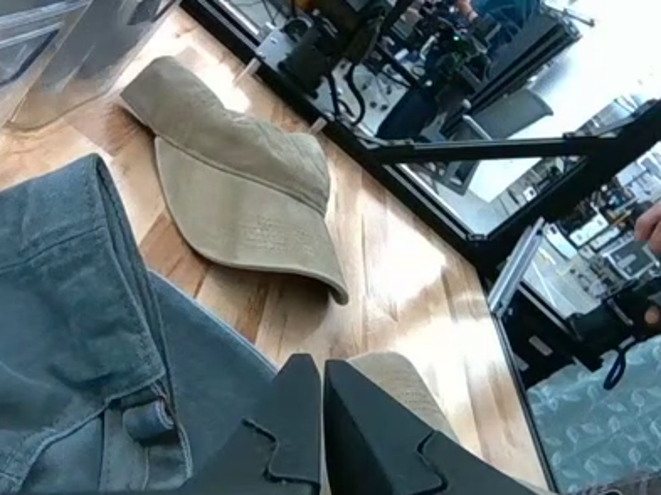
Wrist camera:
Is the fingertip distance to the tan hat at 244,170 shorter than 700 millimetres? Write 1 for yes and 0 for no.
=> 1
